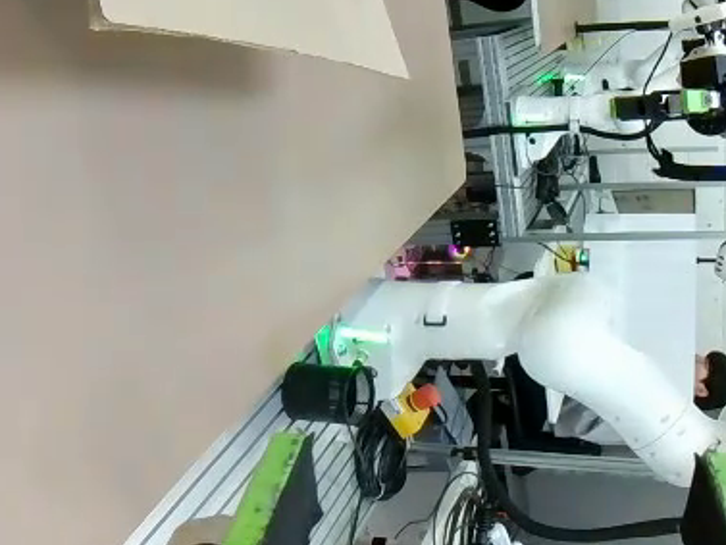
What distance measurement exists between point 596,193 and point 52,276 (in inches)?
98.76

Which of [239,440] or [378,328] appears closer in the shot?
[239,440]

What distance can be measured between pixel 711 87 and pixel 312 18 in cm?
45.0

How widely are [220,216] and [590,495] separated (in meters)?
3.297

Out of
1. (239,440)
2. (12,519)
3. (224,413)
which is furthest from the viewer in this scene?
(239,440)

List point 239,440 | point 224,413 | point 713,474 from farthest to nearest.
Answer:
point 239,440
point 224,413
point 713,474

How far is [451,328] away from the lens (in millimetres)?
934

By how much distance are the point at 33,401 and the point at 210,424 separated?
0.183 metres

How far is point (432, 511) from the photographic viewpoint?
111.0 cm

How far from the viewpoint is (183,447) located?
0.536 meters

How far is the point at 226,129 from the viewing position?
1.920ft

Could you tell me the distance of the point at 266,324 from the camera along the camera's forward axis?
0.643 meters

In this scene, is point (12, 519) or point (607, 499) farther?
point (607, 499)

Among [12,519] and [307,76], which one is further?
[307,76]

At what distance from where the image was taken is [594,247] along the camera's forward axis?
1954mm

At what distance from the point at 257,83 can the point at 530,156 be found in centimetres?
147.7

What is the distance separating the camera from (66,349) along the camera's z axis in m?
0.436

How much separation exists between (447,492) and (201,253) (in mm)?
747

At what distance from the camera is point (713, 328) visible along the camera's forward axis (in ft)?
11.318

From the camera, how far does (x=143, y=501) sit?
490 millimetres

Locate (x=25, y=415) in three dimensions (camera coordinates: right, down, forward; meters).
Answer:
(-0.215, 0.087, 0.402)

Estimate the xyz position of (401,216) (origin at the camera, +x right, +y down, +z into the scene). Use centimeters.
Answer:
(4.9, -7.2, 90.5)

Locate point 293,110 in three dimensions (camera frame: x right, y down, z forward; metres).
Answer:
(-0.070, -0.158, 0.672)
